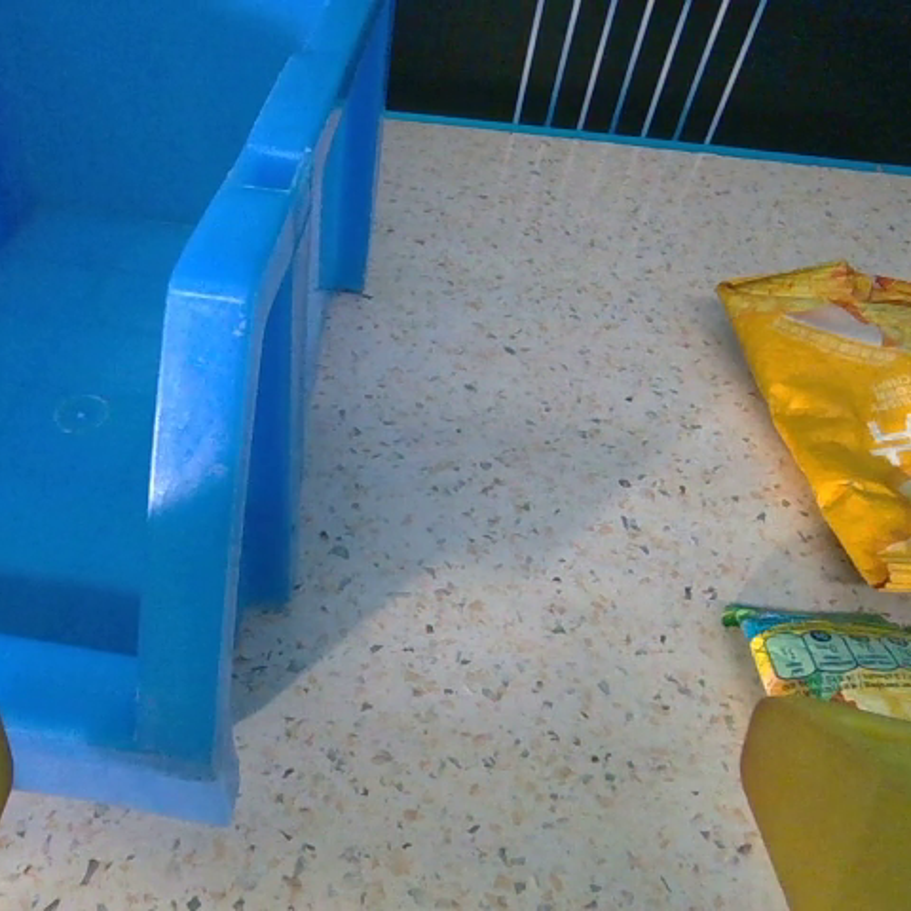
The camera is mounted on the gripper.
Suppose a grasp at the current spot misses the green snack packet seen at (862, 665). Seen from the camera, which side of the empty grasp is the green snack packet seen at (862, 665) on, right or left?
right

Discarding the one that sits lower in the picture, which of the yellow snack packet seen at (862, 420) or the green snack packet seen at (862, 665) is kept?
the yellow snack packet

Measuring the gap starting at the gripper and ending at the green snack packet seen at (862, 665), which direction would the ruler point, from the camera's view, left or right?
right

